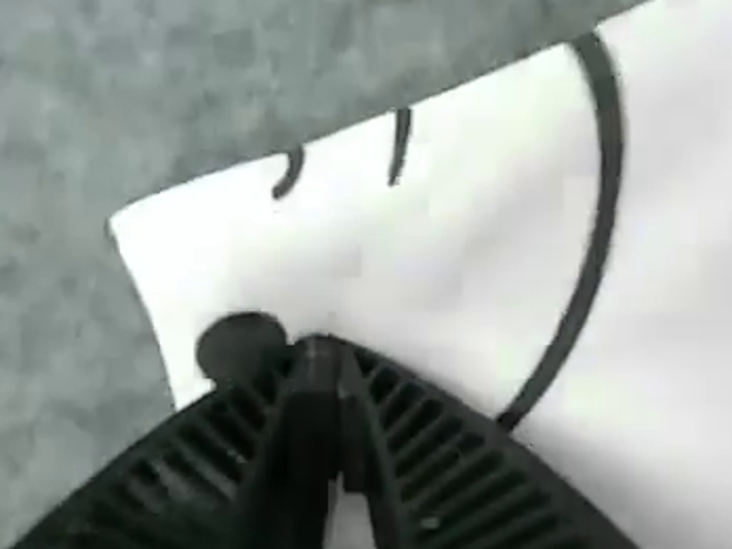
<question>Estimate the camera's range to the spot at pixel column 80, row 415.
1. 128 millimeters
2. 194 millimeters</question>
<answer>1. 128 millimeters</answer>
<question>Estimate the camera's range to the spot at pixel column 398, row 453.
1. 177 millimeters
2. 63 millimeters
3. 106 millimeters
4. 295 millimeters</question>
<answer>3. 106 millimeters</answer>
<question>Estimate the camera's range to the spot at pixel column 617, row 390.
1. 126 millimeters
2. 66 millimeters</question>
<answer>1. 126 millimeters</answer>
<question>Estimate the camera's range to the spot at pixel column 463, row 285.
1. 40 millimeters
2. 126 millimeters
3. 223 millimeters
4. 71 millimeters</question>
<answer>2. 126 millimeters</answer>
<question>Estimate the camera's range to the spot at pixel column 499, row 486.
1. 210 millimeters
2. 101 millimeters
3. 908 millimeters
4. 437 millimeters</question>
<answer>2. 101 millimeters</answer>
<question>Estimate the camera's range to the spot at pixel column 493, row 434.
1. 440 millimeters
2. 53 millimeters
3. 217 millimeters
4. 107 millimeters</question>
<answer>4. 107 millimeters</answer>
